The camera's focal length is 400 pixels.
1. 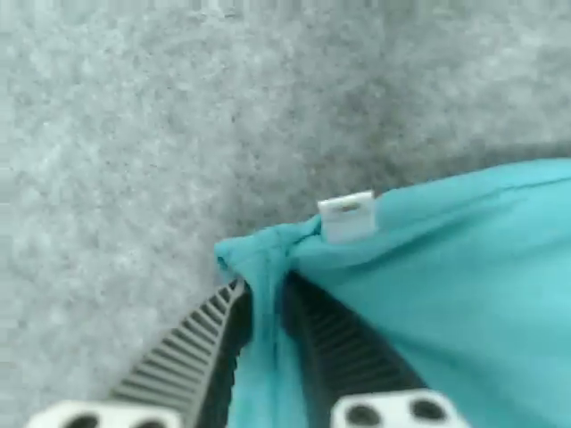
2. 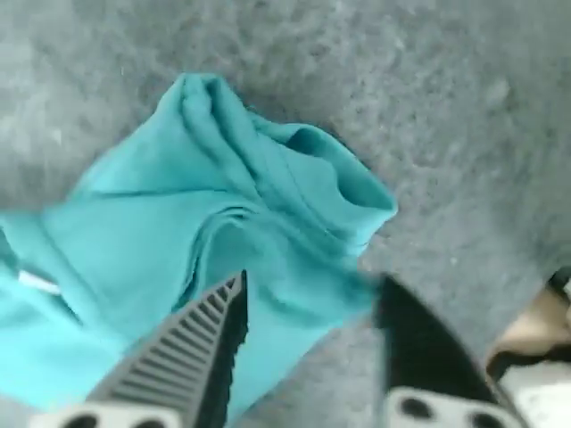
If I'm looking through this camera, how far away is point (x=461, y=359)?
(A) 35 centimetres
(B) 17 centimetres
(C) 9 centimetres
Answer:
C
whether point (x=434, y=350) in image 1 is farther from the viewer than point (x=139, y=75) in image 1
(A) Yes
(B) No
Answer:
B
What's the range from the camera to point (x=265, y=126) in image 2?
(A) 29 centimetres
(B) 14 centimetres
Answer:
B
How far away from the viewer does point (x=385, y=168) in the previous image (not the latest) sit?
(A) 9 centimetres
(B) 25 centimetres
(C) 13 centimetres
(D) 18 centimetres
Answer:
C
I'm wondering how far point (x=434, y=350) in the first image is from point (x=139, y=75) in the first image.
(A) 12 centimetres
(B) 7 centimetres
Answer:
A
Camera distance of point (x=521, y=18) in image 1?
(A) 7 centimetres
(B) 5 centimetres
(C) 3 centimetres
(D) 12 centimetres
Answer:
D
